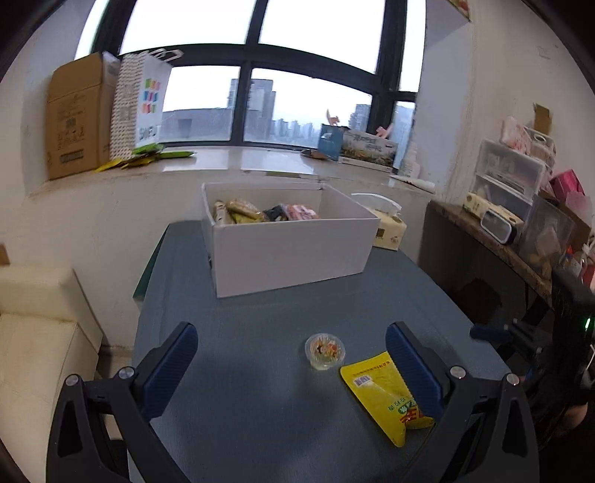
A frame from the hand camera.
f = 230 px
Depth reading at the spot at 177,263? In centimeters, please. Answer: 38.6
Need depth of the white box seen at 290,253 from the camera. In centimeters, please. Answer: 33.8
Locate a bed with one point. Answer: not visible
